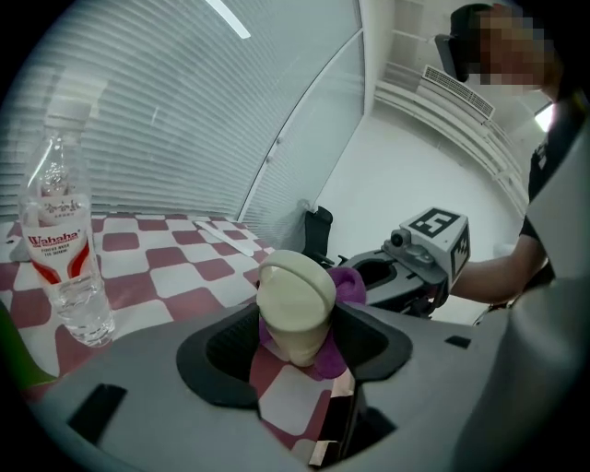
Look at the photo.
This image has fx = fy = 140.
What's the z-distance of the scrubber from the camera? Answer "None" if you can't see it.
None

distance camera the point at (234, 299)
24.6 centimetres from the camera.

